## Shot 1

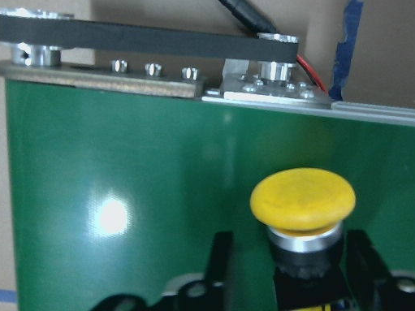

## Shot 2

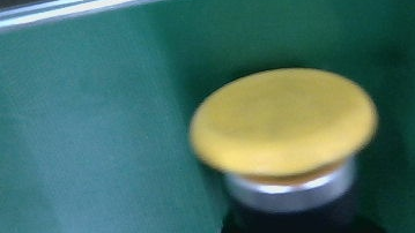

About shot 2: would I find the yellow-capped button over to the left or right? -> right
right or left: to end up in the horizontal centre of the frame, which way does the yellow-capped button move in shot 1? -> left
